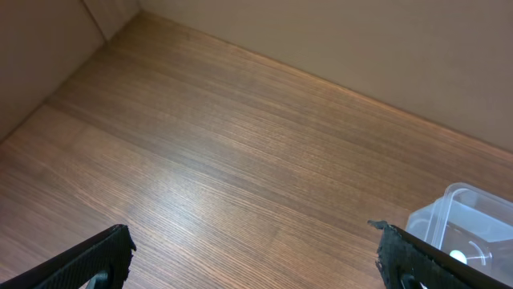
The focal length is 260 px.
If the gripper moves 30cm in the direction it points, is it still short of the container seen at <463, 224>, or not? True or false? false
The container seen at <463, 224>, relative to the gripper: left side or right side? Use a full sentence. In the photo, the container seen at <463, 224> is found to the right of the gripper.
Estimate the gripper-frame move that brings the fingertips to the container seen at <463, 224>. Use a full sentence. The TCP reaches the container seen at <463, 224> after a tool-frame translation of 28.4cm right, 18.1cm down and 19.9cm forward.
